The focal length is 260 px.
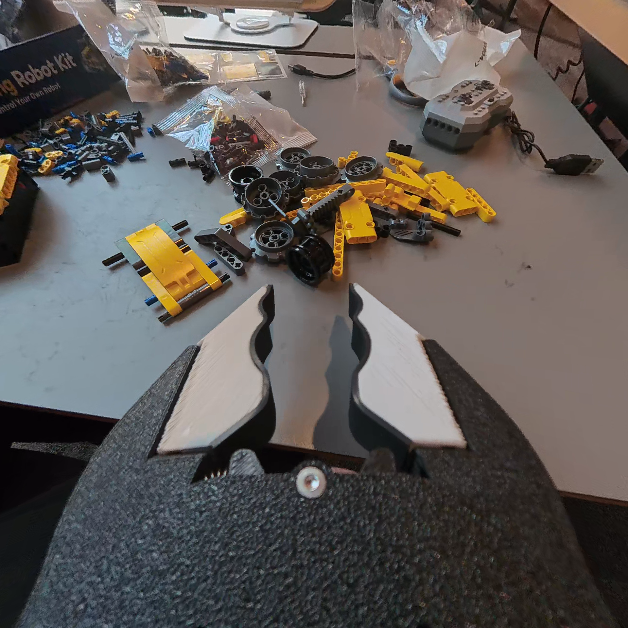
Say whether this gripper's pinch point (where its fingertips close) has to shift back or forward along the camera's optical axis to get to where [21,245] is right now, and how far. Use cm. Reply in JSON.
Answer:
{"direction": "forward", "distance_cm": 5.8}

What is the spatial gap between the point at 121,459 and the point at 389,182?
0.272 metres

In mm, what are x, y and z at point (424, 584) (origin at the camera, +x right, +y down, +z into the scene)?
(17, 41, 40)

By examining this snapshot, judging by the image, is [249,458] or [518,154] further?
[518,154]

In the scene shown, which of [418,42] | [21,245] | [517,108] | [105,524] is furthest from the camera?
[517,108]

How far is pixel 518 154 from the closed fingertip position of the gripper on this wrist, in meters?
0.308

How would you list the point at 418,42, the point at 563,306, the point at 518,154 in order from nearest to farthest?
the point at 563,306 < the point at 418,42 < the point at 518,154

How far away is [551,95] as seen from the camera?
1.196ft

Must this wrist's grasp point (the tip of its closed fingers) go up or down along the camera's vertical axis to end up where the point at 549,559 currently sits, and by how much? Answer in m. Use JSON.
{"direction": "down", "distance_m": 0.056}

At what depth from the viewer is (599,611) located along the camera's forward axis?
4.1 centimetres

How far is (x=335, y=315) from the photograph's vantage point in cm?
18.2

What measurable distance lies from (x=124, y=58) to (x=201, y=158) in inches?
7.38

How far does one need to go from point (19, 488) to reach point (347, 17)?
142.3cm

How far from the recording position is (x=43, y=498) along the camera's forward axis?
197 millimetres

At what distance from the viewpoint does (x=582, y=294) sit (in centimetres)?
19.2

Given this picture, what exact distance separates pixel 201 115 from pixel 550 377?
37.5cm

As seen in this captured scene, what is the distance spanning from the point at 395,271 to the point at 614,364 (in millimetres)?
145

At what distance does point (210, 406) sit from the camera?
0.071m

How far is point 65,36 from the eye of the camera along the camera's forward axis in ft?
1.010

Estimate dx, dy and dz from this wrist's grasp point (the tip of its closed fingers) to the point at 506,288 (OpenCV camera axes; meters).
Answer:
(0.142, -0.005, 0.042)

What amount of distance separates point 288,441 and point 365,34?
485mm

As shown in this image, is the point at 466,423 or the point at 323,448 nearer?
the point at 466,423

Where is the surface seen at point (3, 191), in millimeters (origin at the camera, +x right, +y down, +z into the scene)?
(-235, -93, 199)

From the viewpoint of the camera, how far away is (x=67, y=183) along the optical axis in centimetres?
25.6

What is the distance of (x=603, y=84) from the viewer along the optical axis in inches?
13.46

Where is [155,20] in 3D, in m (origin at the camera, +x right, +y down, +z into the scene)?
(-0.209, -0.387, 0.348)

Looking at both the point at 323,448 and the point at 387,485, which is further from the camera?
the point at 323,448
